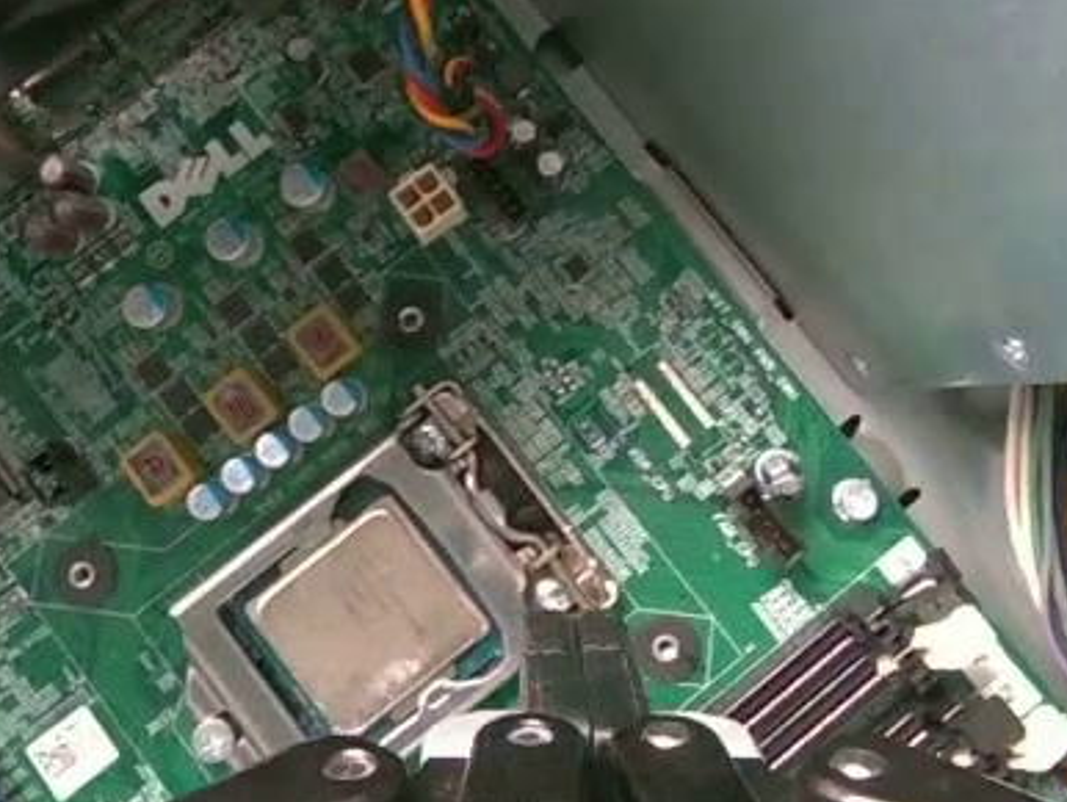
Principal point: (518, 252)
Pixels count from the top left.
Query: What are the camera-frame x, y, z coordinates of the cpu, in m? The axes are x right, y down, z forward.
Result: (-0.026, 0.064, 0.190)
